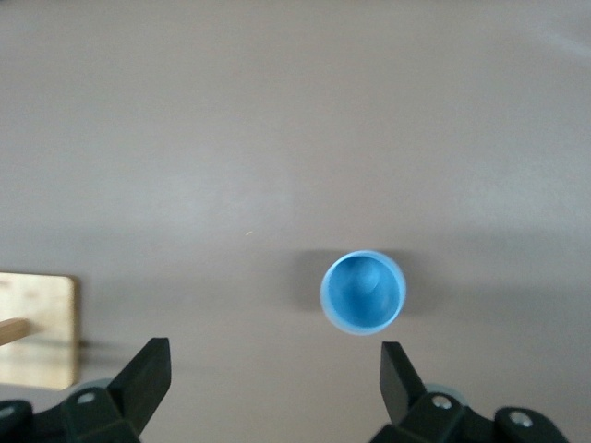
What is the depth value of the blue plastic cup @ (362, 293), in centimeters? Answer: Approximately 44.6 cm
